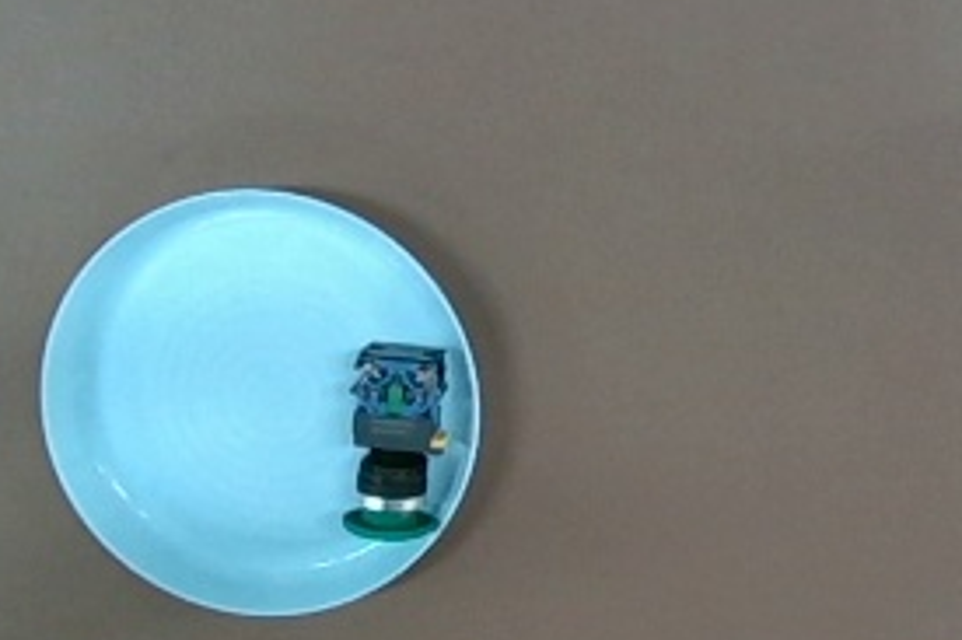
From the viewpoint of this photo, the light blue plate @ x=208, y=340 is 579 millimetres away.
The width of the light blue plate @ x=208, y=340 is 184 millimetres.
